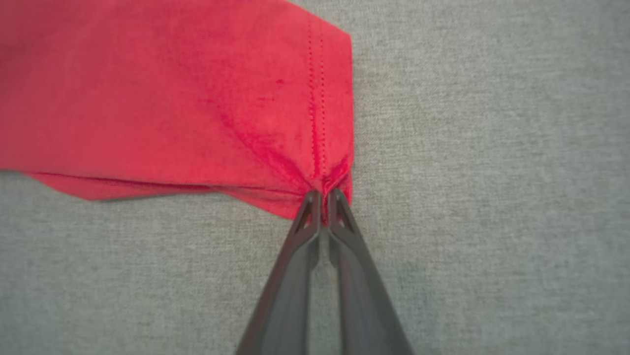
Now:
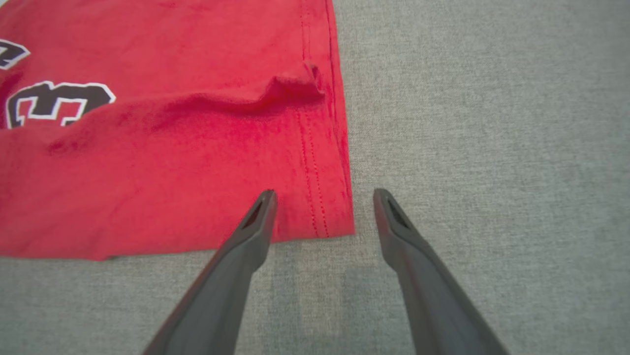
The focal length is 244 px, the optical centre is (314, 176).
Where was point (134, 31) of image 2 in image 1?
out of view
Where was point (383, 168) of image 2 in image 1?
[436, 57]
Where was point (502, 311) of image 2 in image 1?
[583, 207]
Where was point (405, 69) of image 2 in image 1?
out of view
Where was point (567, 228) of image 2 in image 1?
out of view
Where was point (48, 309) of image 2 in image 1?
[57, 224]
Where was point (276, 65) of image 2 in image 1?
out of view
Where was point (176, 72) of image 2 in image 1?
out of view
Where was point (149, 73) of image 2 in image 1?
out of view
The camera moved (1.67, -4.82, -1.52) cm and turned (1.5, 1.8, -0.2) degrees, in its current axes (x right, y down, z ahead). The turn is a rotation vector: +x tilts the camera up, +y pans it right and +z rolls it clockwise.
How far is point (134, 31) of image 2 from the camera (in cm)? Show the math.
Same point in image 1: out of view, so can't triangulate
Depth: about 16.6 cm
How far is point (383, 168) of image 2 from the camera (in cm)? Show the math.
Same point in image 1: (436, 57)
Lens distortion: small
With the camera's turn undone = (436, 57) rotated by (-1.5, -1.8, 0.2) degrees = (426, 67)
Shift in y = 67 - 168 = -101 px
Pixels from centre = 67 - 176 = -109 px
Depth = (focal length * move down - pixels from centre * move ahead) / shift = (244 * (-4.82) - (-109) * (-1.52)) / (-101) = (-1176.08 - 165.68) / (-101) = -1341.76 / (-101) = 13.3 cm
